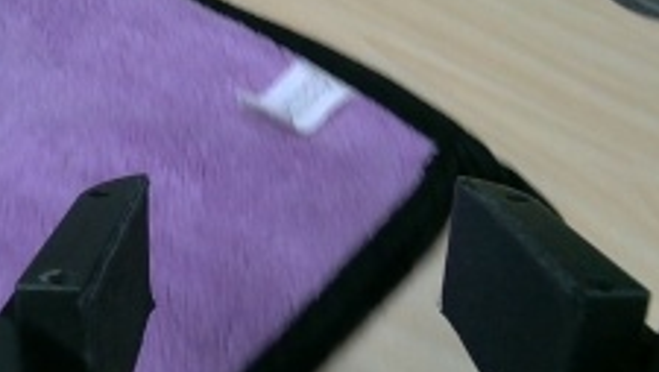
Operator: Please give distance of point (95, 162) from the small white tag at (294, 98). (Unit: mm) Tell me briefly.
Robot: Roughly 60mm.
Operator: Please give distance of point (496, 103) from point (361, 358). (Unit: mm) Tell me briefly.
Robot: Roughly 94mm.
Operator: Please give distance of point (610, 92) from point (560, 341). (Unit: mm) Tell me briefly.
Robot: Roughly 159mm.
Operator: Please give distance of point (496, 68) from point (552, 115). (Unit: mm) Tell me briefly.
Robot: Roughly 24mm.
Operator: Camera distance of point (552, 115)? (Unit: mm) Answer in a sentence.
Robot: It's about 207mm away.
